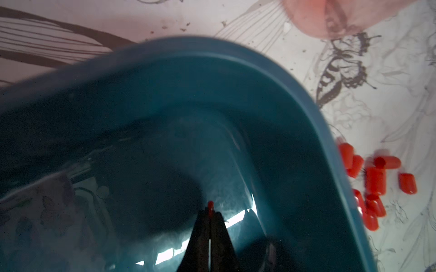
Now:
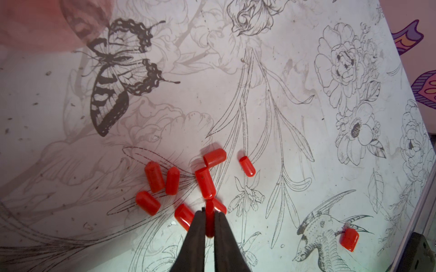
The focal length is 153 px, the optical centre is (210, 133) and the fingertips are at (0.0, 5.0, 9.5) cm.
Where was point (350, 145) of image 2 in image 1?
out of view
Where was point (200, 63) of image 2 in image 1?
[394, 78]
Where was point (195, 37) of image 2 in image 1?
[397, 56]
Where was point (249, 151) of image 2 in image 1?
[408, 171]
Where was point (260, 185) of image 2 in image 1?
[407, 207]
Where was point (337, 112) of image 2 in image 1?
out of view
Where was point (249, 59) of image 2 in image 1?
[431, 89]
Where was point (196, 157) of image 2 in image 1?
[369, 155]
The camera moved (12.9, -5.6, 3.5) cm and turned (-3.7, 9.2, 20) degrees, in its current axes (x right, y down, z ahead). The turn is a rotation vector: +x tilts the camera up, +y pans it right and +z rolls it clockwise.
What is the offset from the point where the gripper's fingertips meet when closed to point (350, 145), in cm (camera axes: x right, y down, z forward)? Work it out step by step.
Same point in image 1: out of view, so can't triangulate
Depth ~ 19.8 cm
Right of the camera = (x - centre x) * depth / focal length = (350 - 210) * 19.8 / 153 = 18.1 cm
Down from the camera = (y - centre y) * depth / focal length = (145 - 133) * 19.8 / 153 = 1.6 cm
Offset = (right, down, depth) - fingertips = (18.1, 1.6, 19.8) - (0.0, 5.0, 9.5) = (18.1, -3.4, 10.3) cm
Between the fingers? no
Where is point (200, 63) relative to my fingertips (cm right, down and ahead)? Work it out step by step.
Same point in image 1: (394, 78)
Lens distortion: small
Without the rotation = (394, 78) rotated by (3.7, -9.2, -20) degrees = (322, 26)
Disparity in x = 322 - 200 = 122 px
Pixels from centre = 322 - 210 = 112 px
Depth = (focal length * move right - pixels from centre * move ahead) / disparity = (153 * 12.9 - 112 * 3.5) / 122 = (1973.7 - 392) / 122 = 1581.7 / 122 = 13.0 cm
Right of the camera ~ -0.8 cm
Down from the camera ~ -5.6 cm
Offset = (right, down, depth) - fingertips = (-0.8, -5.6, 13.0) - (0.0, 5.0, 9.5) = (-0.8, -10.6, 3.5) cm
Between the fingers? no
